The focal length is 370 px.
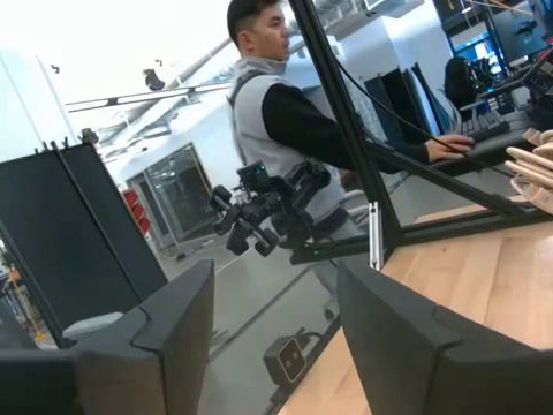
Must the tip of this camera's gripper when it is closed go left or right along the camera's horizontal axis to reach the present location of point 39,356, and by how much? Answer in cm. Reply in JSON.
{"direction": "left", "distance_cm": 2.3}

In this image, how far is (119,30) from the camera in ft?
11.886

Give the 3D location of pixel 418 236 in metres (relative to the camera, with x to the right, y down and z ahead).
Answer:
(0.287, 0.060, 0.789)

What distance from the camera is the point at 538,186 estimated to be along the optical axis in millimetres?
481

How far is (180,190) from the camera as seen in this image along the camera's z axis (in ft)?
14.762

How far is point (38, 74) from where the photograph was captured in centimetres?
287.3

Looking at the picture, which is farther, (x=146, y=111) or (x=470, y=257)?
(x=146, y=111)

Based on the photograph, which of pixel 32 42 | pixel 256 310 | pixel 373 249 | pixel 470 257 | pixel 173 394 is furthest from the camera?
pixel 32 42

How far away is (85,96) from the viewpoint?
3.674 metres

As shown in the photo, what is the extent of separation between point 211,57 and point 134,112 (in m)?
1.217

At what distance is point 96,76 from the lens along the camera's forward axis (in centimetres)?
369.3

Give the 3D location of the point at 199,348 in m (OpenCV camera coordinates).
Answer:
(-0.017, 0.031, 0.081)

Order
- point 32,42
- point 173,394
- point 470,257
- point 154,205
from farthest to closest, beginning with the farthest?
point 154,205
point 32,42
point 470,257
point 173,394

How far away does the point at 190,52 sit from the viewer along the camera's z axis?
454.2 cm

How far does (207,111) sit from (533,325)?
458.0 cm

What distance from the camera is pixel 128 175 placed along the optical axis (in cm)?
430.5

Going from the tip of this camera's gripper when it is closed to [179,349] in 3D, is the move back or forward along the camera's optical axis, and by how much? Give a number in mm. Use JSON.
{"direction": "back", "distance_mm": 47}

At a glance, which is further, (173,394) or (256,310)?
(256,310)

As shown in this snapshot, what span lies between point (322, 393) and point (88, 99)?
4059 mm

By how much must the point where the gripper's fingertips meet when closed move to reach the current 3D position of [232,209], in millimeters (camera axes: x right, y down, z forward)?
(-94, -16, 659)

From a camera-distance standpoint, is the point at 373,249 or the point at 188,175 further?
the point at 188,175

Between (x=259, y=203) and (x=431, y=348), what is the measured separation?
71.9 cm

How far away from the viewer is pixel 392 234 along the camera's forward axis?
815 mm

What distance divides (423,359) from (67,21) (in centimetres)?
398.4

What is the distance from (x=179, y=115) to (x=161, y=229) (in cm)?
141.6

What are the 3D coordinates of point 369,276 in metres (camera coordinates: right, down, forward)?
(0.022, 0.017, 0.094)

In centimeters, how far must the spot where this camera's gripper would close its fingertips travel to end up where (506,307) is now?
47.3
